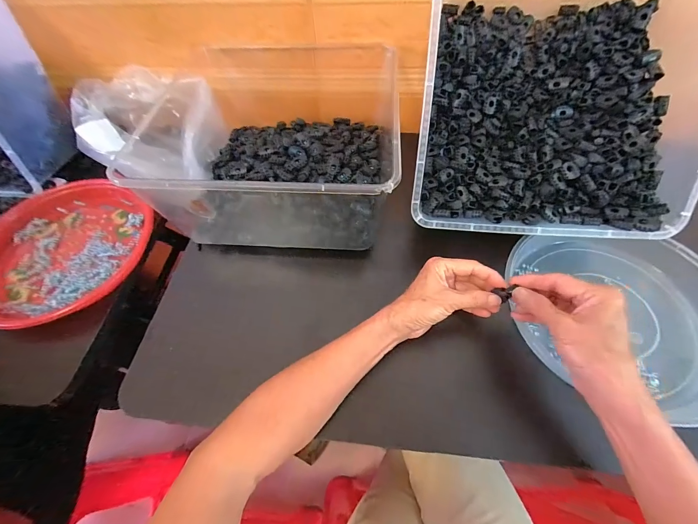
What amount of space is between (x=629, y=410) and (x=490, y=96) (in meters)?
0.376

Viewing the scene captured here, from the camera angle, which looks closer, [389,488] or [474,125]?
[474,125]

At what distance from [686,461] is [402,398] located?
23.1 cm

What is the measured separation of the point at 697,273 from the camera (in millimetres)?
354

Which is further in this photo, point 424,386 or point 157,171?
point 157,171

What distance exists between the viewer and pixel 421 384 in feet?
1.226

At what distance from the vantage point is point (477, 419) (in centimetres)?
36.6

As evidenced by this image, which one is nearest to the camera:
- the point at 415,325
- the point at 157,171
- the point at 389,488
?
the point at 415,325

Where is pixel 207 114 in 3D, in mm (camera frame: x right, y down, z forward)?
(-224, -234, 483)

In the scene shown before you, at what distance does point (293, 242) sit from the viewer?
0.403 m

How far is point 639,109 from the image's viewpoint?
0.359 m

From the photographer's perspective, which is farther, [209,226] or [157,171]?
[157,171]

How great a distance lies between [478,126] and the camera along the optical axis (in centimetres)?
40.4

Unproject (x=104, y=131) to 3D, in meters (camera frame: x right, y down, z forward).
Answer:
(-0.386, -0.206, 0.481)

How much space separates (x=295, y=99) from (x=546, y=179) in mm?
413

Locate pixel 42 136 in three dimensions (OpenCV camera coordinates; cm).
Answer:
(-52.2, -21.5, 52.0)

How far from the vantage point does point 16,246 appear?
47.0cm

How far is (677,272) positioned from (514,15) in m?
0.378

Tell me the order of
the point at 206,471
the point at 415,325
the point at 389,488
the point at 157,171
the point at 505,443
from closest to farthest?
1. the point at 206,471
2. the point at 415,325
3. the point at 505,443
4. the point at 389,488
5. the point at 157,171

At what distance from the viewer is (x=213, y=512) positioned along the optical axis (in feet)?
0.725

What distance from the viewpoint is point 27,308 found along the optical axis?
41.4cm

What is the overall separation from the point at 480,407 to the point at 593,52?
0.458 metres

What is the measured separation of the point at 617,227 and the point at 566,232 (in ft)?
0.184
